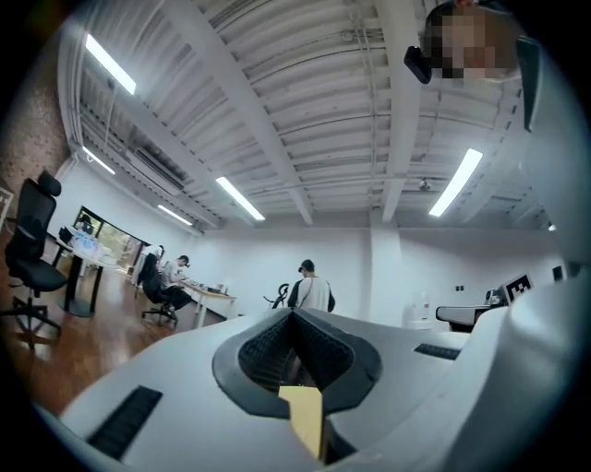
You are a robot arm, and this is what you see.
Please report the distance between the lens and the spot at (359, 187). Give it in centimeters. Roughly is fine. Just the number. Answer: 226
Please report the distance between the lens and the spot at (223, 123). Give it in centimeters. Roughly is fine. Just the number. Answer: 153
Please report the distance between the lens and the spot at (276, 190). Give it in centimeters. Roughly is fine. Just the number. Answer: 236
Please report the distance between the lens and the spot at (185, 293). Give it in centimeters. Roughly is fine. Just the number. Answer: 203
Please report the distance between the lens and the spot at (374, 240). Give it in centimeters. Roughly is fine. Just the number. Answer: 243
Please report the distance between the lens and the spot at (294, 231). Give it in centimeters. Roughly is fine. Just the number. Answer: 332
